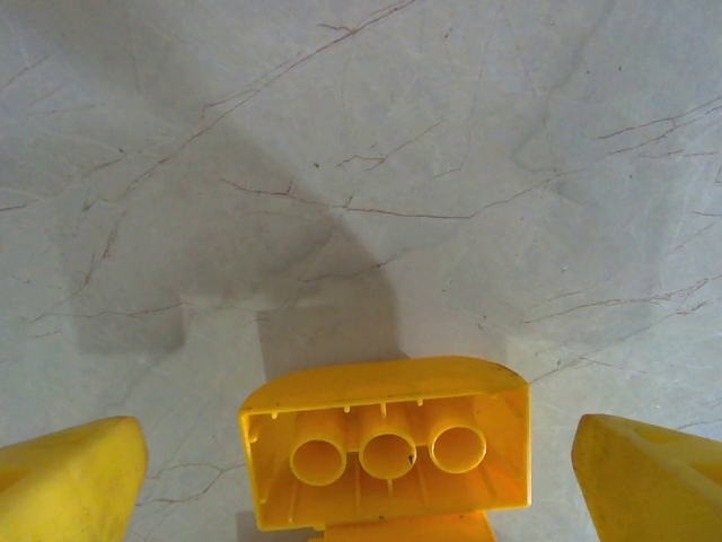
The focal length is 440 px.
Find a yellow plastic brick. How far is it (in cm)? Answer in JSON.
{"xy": [422, 439], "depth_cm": 10.2}
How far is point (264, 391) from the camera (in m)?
0.104
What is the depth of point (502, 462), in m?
0.102
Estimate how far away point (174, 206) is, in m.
0.108
